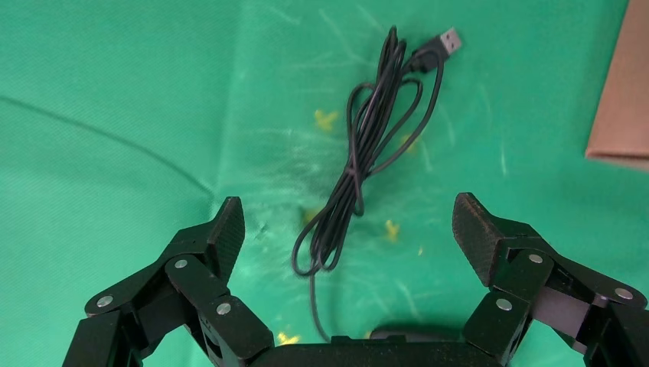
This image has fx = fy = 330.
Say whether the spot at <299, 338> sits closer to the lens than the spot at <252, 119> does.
no
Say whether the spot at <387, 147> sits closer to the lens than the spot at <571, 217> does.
yes
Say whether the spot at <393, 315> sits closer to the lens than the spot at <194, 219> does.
no
